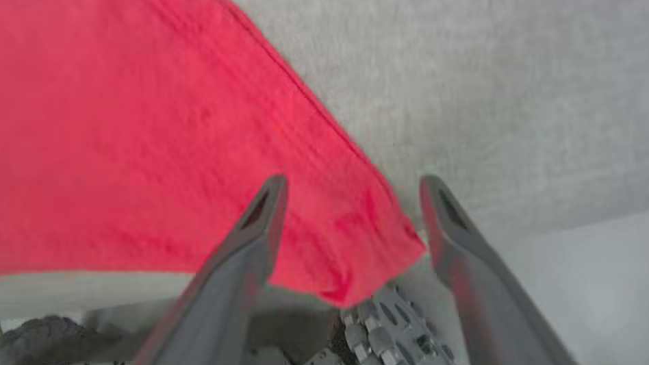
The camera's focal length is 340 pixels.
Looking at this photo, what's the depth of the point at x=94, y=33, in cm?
It's 14.0 cm away.

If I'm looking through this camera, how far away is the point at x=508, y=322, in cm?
Roughly 6.2 cm from the viewpoint.

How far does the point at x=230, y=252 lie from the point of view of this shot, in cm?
7.7 cm or so.

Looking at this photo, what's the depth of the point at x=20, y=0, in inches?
That's 5.4 in.

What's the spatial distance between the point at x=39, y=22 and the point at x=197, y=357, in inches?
Somewhere around 6.4 in.

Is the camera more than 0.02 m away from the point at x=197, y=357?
Yes.

